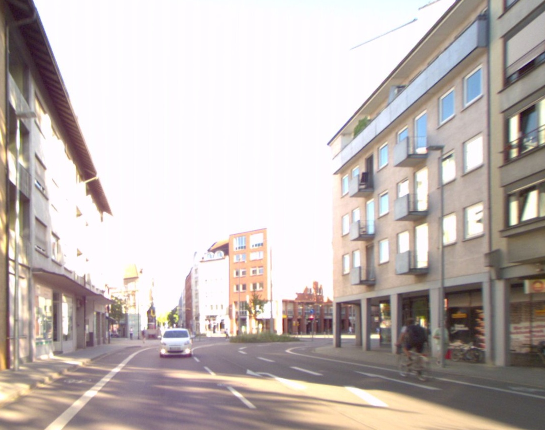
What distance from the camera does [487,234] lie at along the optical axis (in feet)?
69.9

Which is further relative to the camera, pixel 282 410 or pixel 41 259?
pixel 41 259

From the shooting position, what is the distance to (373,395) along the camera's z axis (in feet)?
36.7

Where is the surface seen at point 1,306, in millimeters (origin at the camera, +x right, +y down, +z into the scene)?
(-8815, 2727, 13081)

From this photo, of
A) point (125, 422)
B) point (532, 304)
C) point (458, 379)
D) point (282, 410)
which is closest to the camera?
point (125, 422)

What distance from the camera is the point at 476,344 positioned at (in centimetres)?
2105

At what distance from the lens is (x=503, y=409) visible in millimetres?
10160

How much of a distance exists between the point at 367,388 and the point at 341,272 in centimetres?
2273

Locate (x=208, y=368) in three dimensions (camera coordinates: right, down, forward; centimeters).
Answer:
(-245, 584, 1684)

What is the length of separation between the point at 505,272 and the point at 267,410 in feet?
47.3

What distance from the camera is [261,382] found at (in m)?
12.8

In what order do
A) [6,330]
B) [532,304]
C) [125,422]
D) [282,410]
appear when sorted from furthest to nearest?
[532,304], [6,330], [282,410], [125,422]

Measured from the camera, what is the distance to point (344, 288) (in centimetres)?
3448

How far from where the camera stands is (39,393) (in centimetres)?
990

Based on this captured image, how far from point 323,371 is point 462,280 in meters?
8.48

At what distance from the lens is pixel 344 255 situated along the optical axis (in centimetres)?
3502

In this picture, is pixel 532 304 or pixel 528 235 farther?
pixel 532 304

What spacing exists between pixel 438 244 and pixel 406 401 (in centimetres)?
1467

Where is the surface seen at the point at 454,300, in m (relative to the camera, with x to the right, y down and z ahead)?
(9.49, 4.94, 27.87)

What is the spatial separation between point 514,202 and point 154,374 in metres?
14.6

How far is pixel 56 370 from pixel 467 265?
17689 millimetres

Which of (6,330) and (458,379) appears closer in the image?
(6,330)

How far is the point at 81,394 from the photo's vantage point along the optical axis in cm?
979
